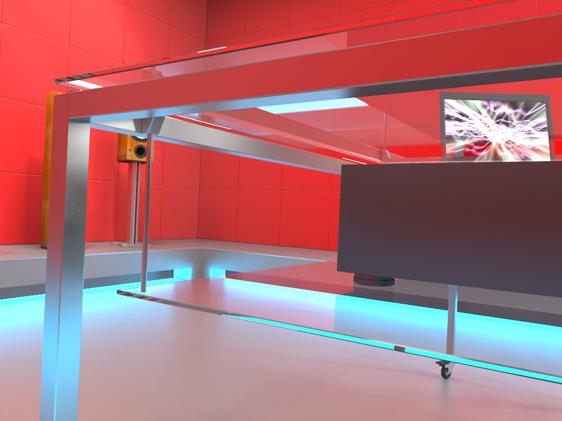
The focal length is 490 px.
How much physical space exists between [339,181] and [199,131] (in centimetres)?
352

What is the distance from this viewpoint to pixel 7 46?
10.9 ft

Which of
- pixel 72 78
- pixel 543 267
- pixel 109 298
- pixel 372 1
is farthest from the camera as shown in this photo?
pixel 372 1

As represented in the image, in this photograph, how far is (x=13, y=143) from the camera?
11.0ft

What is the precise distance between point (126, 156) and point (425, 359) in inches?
99.9

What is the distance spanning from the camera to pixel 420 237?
582mm

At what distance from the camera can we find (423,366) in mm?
1861

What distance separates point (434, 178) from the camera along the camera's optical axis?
0.57 metres

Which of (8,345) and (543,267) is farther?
(8,345)

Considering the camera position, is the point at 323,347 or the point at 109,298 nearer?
the point at 323,347

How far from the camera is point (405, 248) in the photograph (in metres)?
0.59

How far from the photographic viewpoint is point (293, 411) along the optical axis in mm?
1391

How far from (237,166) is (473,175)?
165 inches

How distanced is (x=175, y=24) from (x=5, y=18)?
1.63 meters

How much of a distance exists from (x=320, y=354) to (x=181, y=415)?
76 cm

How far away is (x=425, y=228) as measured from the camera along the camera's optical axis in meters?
0.58

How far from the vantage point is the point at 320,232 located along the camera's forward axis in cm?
416

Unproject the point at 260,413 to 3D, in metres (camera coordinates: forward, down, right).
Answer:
(1.37, 0.57, -0.06)

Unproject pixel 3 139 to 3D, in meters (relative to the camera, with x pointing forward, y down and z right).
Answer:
(3.31, -0.48, -1.89)

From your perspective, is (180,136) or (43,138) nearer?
(180,136)

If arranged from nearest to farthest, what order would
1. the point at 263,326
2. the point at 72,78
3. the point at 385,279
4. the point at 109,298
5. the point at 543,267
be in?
the point at 72,78 → the point at 543,267 → the point at 385,279 → the point at 263,326 → the point at 109,298

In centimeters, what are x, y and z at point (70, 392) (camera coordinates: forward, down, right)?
(47, 17, -20)

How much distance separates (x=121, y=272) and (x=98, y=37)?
197cm
